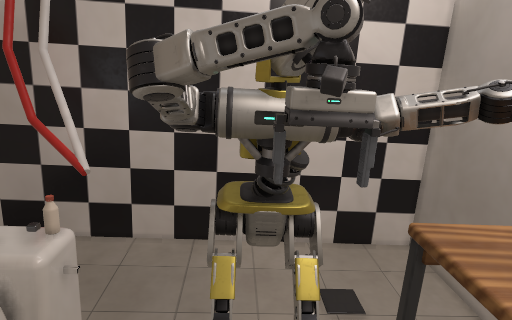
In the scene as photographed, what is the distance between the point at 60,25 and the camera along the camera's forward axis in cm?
201.3

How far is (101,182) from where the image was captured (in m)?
2.264

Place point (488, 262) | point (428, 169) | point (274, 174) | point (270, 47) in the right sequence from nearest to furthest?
1. point (270, 47)
2. point (274, 174)
3. point (488, 262)
4. point (428, 169)

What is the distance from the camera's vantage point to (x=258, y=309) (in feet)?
5.692

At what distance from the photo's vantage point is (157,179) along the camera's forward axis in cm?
228.0

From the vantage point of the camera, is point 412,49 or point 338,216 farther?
point 338,216

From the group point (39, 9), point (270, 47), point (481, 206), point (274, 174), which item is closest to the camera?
point (270, 47)

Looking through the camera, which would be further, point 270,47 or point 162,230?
point 162,230

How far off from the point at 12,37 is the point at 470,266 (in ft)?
7.342

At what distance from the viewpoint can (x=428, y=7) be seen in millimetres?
2099

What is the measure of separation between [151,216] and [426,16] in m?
2.180

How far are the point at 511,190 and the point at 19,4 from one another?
9.121 feet

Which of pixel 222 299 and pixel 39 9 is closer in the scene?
pixel 222 299

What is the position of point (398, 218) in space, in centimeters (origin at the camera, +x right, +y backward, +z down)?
(101.5, -244.8, 41.7)

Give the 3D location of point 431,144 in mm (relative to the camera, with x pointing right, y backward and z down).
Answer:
(1162, -2277, -103)

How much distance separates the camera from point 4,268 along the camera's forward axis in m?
1.077

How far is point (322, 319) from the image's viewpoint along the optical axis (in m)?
1.692

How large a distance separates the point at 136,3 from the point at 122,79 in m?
0.448

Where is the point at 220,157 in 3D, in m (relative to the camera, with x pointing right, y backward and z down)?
(-0.234, -2.265, -0.016)

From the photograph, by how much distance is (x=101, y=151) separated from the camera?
2.213 m

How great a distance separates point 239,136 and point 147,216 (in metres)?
1.718

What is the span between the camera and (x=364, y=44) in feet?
7.000

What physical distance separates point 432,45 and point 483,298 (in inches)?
75.08
